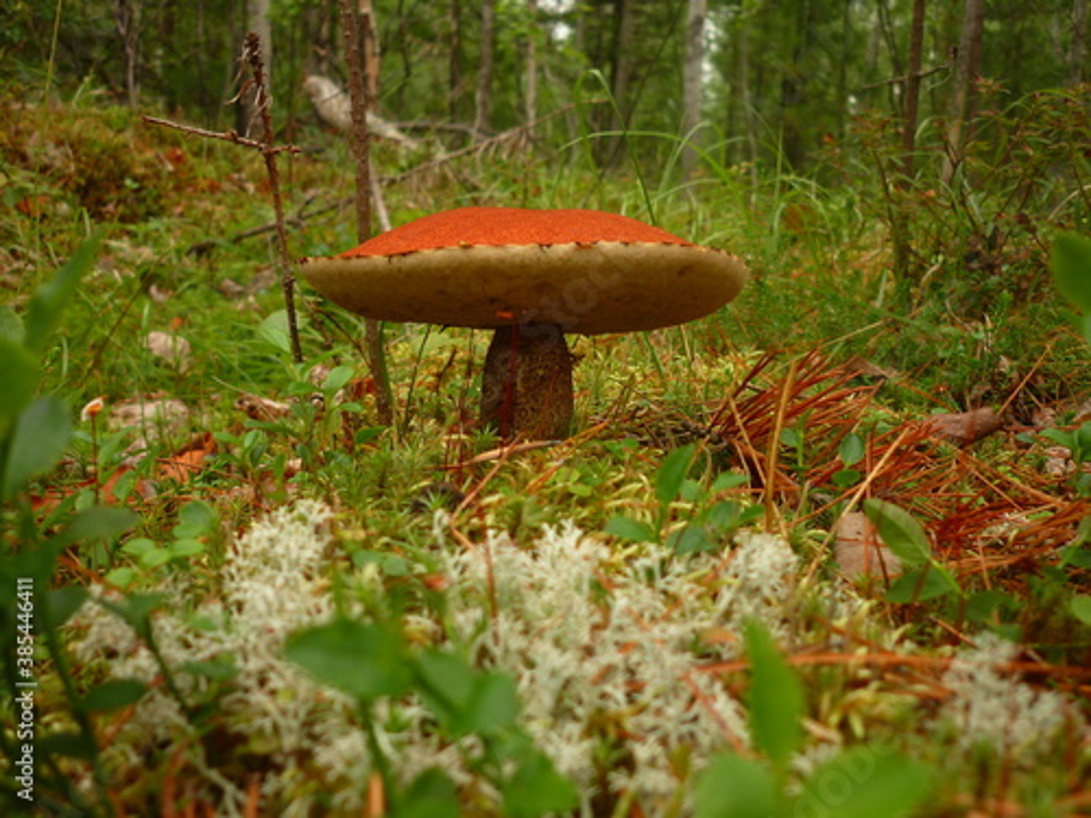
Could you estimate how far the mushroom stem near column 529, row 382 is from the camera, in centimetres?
32.6 cm
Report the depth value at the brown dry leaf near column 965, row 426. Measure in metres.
0.344 m
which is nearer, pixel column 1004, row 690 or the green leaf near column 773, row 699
the green leaf near column 773, row 699
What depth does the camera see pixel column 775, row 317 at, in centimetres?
47.9 cm
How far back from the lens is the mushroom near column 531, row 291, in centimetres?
27.1 cm
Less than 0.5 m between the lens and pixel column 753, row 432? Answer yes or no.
yes
